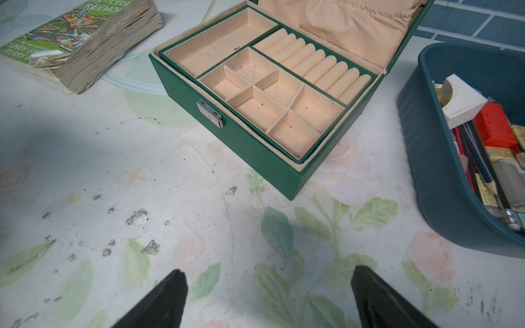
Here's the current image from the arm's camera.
In the wrist view, how should the gripper be shifted to sit in line with the jewelry box @ 256,153? Reply in plain English.
Answer:
Translate 0.011 m left and 0.015 m up.
Still short of the jewelry box @ 256,153 after the jaws advance 0.2 m straight ahead? (Y/N)
Answer:
N.
